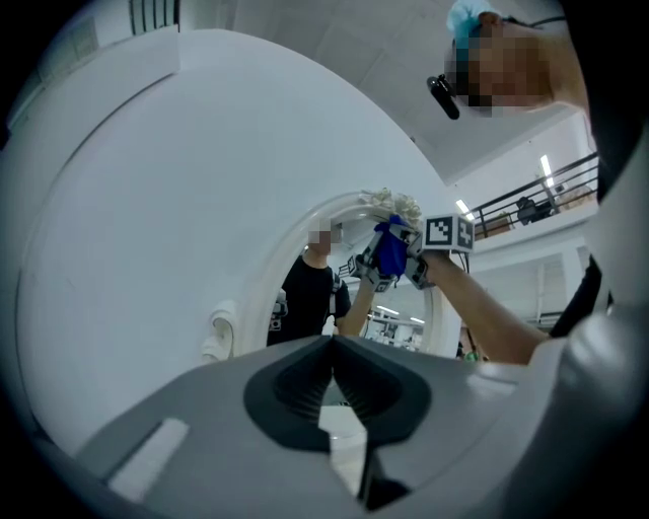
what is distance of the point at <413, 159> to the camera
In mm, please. It's roughly 638 mm from the lens.
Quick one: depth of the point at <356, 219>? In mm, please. Looks like 370 mm.
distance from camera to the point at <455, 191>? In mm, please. 3507 mm or so.
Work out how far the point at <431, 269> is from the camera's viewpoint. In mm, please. It's roughly 272 mm from the lens.
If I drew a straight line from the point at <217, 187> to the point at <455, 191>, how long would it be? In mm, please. 5443 mm
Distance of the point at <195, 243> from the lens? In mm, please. Looks like 212 mm.
